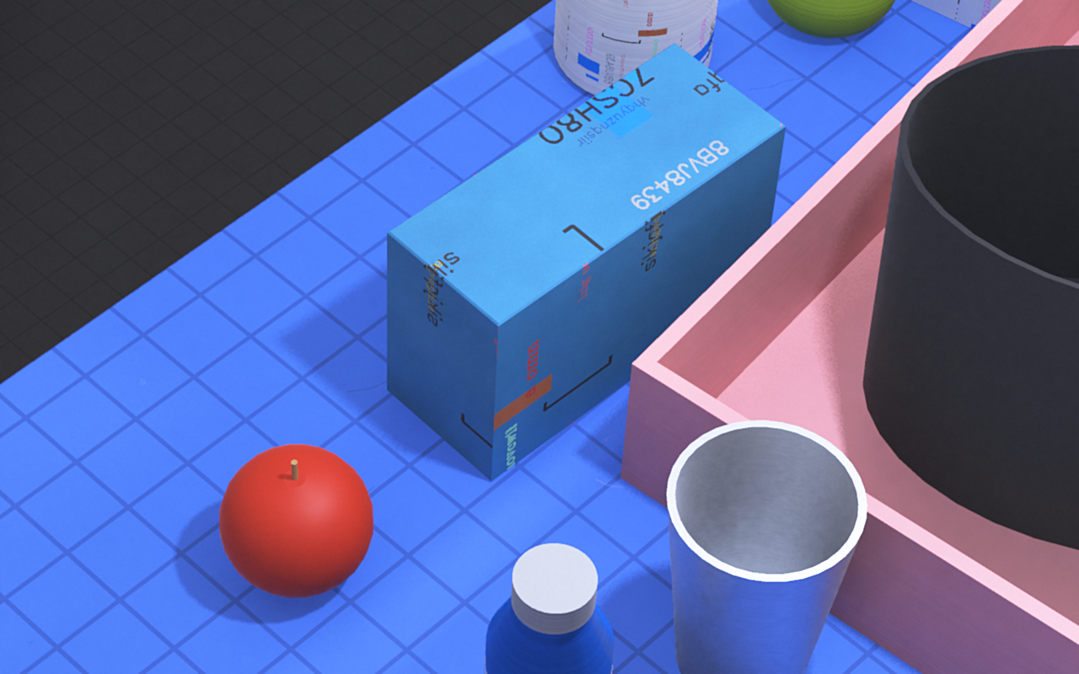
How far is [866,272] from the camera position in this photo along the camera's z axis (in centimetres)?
130.3

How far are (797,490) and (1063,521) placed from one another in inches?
3.99

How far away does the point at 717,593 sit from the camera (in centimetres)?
108.9

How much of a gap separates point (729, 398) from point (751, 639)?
17.0cm

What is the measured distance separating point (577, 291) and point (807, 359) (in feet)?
0.456

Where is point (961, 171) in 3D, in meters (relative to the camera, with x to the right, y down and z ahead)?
(0.176, -0.069, 1.234)

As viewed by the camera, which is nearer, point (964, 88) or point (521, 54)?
point (964, 88)

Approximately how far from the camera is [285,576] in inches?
45.30

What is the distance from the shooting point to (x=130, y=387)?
4.099 feet

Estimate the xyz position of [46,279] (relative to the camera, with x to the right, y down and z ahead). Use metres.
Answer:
(-0.408, -0.048, 2.450)

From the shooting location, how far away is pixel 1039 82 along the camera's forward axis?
48.38 inches

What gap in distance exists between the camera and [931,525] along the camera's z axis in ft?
3.990

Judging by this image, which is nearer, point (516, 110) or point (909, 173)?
point (909, 173)

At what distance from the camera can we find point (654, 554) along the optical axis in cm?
120.5

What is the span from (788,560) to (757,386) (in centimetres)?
11.9

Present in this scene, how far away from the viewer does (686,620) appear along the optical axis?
1.126 m

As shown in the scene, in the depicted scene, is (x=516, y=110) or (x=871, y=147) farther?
(x=516, y=110)

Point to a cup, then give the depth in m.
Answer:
(759, 526), 1.155 m
